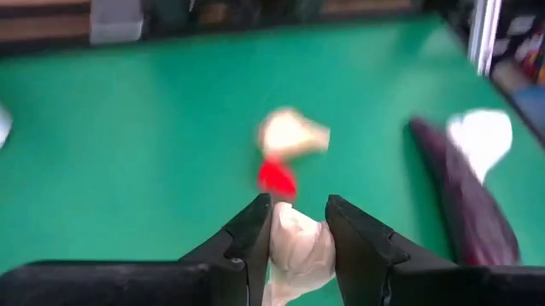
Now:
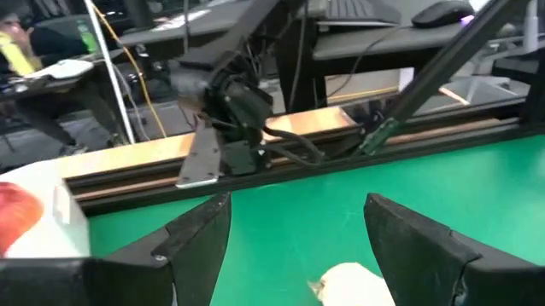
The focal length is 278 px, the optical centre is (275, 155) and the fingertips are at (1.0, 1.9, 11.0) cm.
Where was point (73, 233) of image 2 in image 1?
out of view
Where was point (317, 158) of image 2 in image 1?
[251, 19]
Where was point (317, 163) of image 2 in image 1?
[250, 24]
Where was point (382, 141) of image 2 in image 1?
[315, 9]
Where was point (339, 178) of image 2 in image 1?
[271, 43]
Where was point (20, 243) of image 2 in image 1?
out of view
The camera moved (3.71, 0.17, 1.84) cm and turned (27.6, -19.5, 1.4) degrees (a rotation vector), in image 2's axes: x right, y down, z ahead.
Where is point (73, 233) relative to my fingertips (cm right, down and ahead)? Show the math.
Same point in image 1: out of view, so can't triangulate
Depth by eye ~ 26.8 cm
Right of the camera ~ -19.9 cm
Down from the camera ~ 7.6 cm
Offset = (right, down, depth) - fingertips = (-19.9, 7.6, 26.8) - (1.0, 1.9, 11.0) = (-20.9, 5.7, 15.8) cm
Between the fingers? no
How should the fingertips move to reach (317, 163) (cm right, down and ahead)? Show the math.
Same point in image 1: (250, 24)
Lens distortion: small
With the camera's turn undone = (250, 24) rotated by (-27.6, 19.5, -1.4) degrees = (344, 166)
Shift in x = 344 - 317 = 27 px
Pixels from centre = 344 - 275 = 69 px
Depth = (focal length * move right - pixels from centre * move ahead) / shift = (278 * 3.71 - 69 * 1.84) / 27 = (1031.38 - 126.96) / 27 = 904.42 / 27 = 33.5 cm
Right of the camera = (x - centre x) * depth / focal length = (317 - 275) * 33.5 / 278 = 5.1 cm
Down from the camera = (y - centre y) * depth / focal length = (163 - 155) * 33.5 / 278 = 1.0 cm
Offset = (right, down, depth) - fingertips = (5.1, 1.0, 33.5) - (1.0, 1.9, 11.0) = (4.1, -0.9, 22.5) cm
Between the fingers? no
